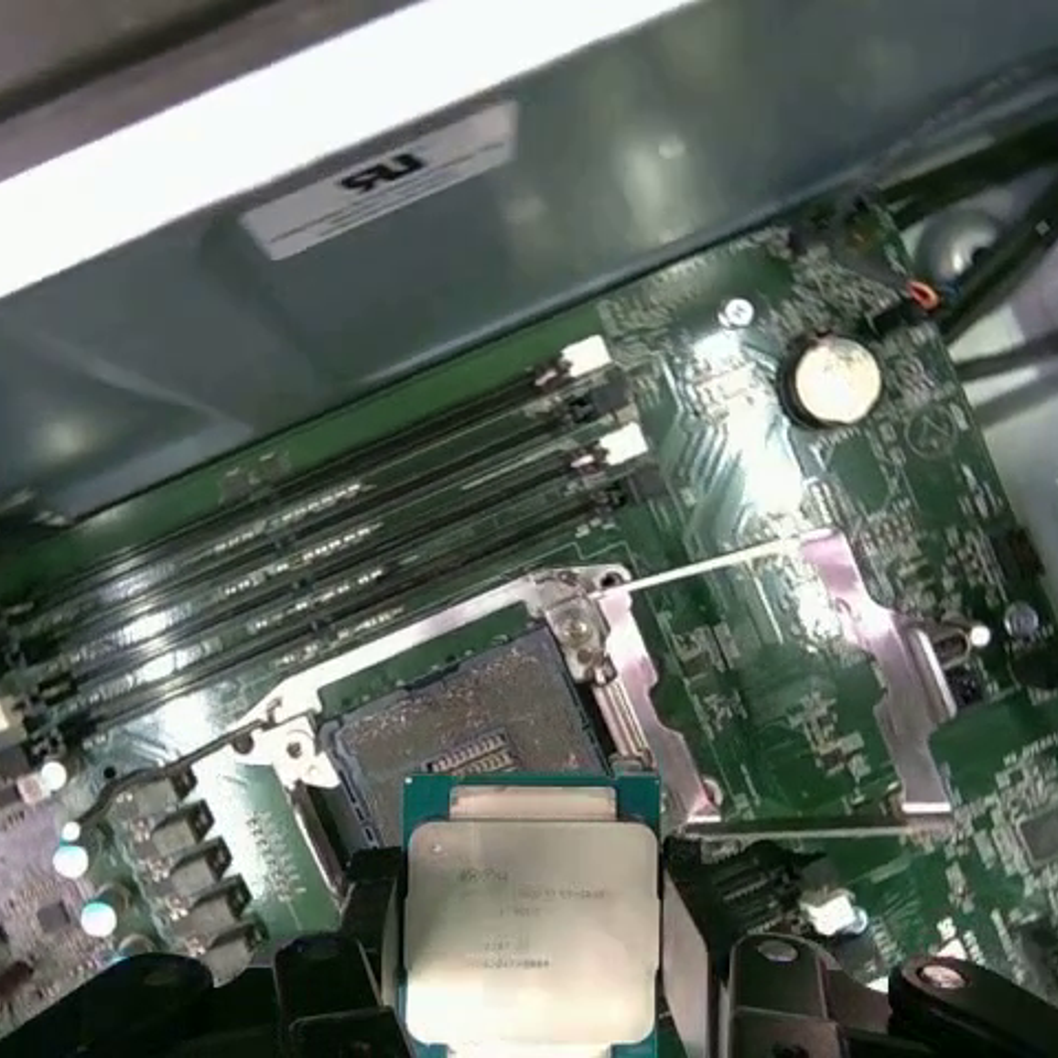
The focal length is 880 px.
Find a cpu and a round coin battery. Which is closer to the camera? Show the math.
Cpu: pixel (532, 904), depth ≈ 14.8 cm
Round coin battery: pixel (834, 375), depth ≈ 20.0 cm
Comparison: 14.8 < 20.0
Closer: cpu
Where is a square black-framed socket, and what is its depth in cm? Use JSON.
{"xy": [450, 739], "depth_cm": 20.3}
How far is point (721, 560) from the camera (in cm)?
20.7
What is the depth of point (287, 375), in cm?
15.9
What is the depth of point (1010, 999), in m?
0.099
